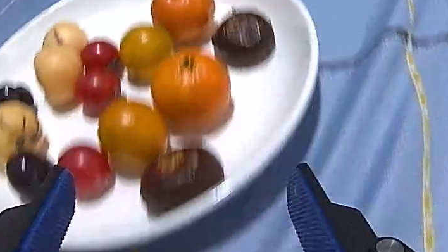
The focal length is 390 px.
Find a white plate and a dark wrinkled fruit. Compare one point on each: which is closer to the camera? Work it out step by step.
White plate: pixel (273, 92), depth ≈ 22.7 cm
Dark wrinkled fruit: pixel (174, 178), depth ≈ 17.2 cm
Compare the depths: 17.2 < 22.7
Answer: dark wrinkled fruit
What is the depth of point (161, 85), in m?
0.218
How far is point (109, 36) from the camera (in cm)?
33.1
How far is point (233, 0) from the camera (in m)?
0.300
